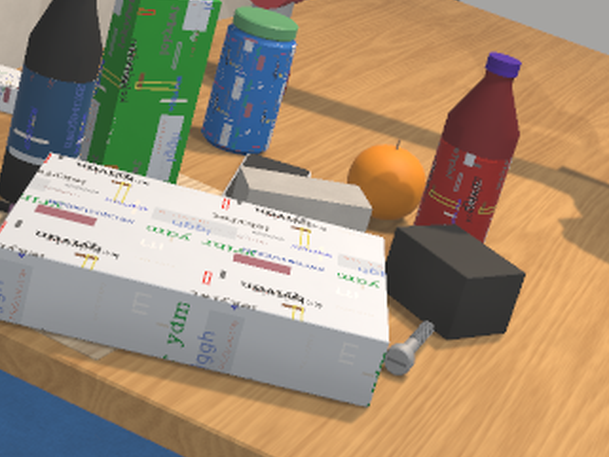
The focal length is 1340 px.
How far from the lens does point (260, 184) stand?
1.171 meters

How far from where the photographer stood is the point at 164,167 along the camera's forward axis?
1.227 metres

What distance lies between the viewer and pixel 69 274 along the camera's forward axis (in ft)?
3.086

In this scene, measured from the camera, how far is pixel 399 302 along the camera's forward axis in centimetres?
115.5

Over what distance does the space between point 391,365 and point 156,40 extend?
0.352 metres

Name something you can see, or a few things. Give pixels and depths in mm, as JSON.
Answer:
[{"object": "bottle", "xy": [475, 152], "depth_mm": 1174}, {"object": "box", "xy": [192, 279], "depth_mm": 964}]

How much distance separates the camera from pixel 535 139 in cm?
174.9

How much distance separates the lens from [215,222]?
3.505ft

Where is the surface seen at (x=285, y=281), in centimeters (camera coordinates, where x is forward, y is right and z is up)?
(100.1, -1.4, -3.9)

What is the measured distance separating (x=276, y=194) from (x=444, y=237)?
5.93 inches

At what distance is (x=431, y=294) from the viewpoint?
112.3 centimetres

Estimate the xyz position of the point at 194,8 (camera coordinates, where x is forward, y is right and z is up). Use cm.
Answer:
(116.5, -9.5, 19.1)

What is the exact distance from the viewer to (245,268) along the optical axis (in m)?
1.004
